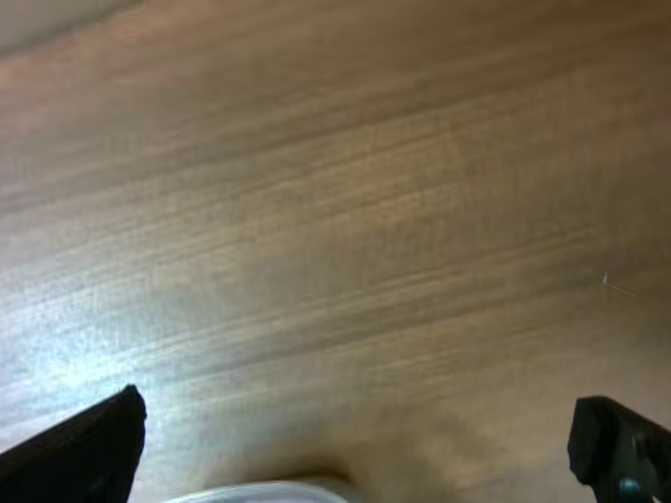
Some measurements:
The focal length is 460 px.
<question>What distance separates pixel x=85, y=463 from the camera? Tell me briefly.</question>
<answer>Pixel x=85, y=463 sits about 0.078 m away.</answer>
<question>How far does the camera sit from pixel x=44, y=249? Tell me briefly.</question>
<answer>0.299 m.</answer>
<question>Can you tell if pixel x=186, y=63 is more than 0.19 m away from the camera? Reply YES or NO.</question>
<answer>YES</answer>
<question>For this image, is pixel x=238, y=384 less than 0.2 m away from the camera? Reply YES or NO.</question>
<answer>NO</answer>
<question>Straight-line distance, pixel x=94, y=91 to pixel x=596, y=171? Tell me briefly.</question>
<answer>Roughly 0.311 m in a straight line.</answer>
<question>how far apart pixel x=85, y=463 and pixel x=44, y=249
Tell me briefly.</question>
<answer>I get 0.265 m.</answer>
